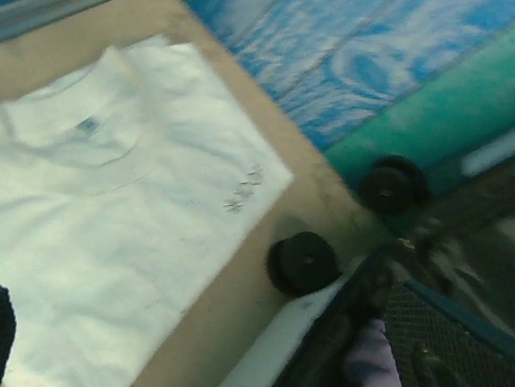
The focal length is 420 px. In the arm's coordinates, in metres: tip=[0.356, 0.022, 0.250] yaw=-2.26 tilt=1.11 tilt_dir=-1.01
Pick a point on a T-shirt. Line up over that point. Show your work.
T-shirt: pixel (100, 194)
Going straight down, the gripper lands at: (9, 375)
Offset right in the picture ~ 0.045 m
Offset up in the picture ~ 0.146 m
Picture right, in the arm's axes = (cos(yaw), sin(yaw)) = (cos(-2.26), sin(-2.26)) = (-0.636, -0.772)
Picture up, in the arm's axes = (-sin(yaw), cos(yaw)) = (0.772, -0.636)
Move = offset right * picture right + offset up * picture up = 0.045 * (-0.636, -0.772) + 0.146 * (0.772, -0.636) = (0.084, -0.128) m
Goal = tip + move = (0.356, 0.022) + (0.084, -0.128) = (0.440, -0.106) m
Length of the move = sqrt(0.084**2 + (-0.128)**2) = 0.153 m
Lined up before moving (within 0.02 m)? 0.153 >= 0.02, so no
